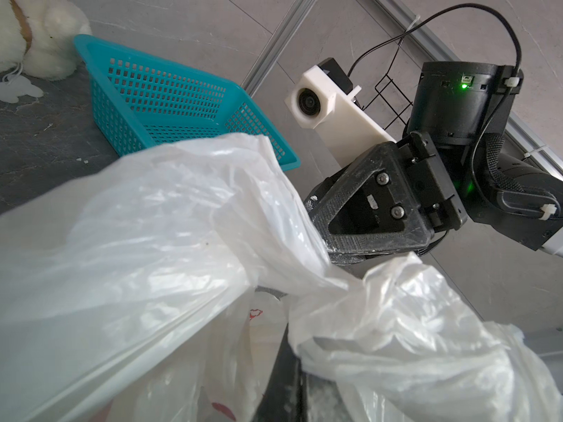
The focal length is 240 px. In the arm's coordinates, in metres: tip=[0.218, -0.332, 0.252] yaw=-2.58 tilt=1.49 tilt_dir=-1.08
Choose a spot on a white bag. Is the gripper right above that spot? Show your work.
White bag: pixel (106, 273)
Where the gripper would land: (302, 335)
Offset right in the picture ≈ -0.068 m
Offset up in the picture ≈ -0.015 m (measured parallel to the ground, though from here the point appears above the landing spot)
Picture right, in the arm's axes = (cos(yaw), sin(yaw)) = (cos(-2.58), sin(-2.58)) = (-0.846, -0.533)
Picture up, in the arm's axes = (-sin(yaw), cos(yaw)) = (0.533, -0.846)
Move = offset right × picture right + offset up × picture up = -0.068 × (-0.846, -0.533) + (-0.015) × (0.533, -0.846) = (0.050, 0.049) m
Target = tip + move = (0.218, -0.332) + (0.050, 0.049) = (0.268, -0.283) m
Length of the move = √(0.050² + 0.049²) = 0.070 m
Lined up (within 0.02 m)? 0.070 ≥ 0.02, so no
